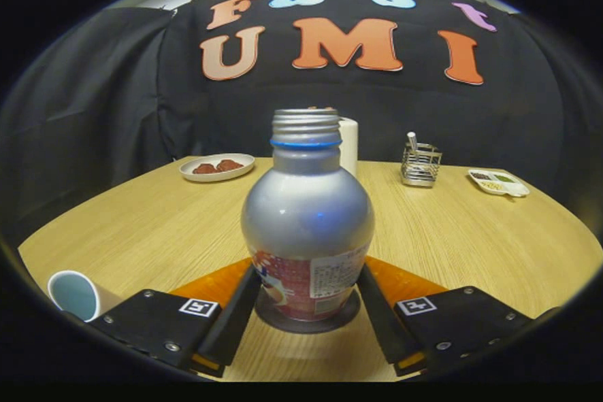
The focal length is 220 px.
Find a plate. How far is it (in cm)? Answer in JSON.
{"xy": [218, 176], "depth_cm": 55.4}
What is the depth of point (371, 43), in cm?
61.2
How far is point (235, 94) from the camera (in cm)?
81.4
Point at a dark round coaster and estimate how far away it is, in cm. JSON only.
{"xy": [294, 326], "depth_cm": 14.9}
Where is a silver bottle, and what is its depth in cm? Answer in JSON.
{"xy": [306, 210], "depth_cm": 9.1}
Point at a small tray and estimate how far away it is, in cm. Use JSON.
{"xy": [484, 176], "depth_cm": 47.9}
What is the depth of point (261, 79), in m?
0.767
